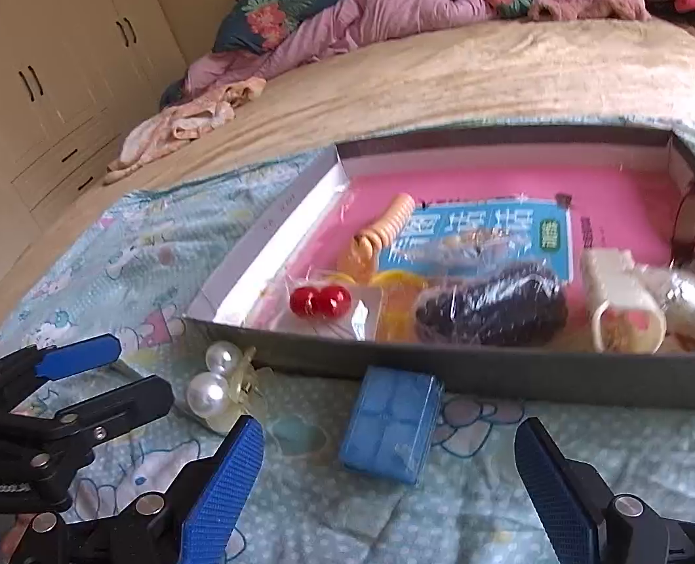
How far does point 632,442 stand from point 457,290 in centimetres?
9.9

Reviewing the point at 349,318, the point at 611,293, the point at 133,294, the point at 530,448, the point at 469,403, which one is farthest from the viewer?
the point at 133,294

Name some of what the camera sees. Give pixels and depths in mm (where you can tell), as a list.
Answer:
- orange coil tie [386,230]
- cream clip [621,303]: 115 mm
- pearl hair clip [218,384]: 187 mm
- pink floor [621,206]: 224 mm
- small blue box [392,424]: 143 mm

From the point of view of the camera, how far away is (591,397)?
0.445 ft

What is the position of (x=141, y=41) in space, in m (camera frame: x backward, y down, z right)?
(-2.099, -1.639, -1.415)

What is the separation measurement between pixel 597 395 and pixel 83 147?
255.8 cm

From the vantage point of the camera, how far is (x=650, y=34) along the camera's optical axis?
0.672 meters

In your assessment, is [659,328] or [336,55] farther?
[336,55]

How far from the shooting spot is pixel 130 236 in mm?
499

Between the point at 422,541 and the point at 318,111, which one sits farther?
the point at 318,111

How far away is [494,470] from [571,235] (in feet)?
0.496

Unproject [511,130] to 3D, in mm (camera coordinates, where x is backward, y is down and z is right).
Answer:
(-290, -125, 129)

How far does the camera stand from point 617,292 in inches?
4.87

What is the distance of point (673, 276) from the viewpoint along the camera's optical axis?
0.119m

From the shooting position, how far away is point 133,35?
79.43 inches

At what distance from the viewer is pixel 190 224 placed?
0.409m

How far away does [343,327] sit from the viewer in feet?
0.622

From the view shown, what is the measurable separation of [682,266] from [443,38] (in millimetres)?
1105
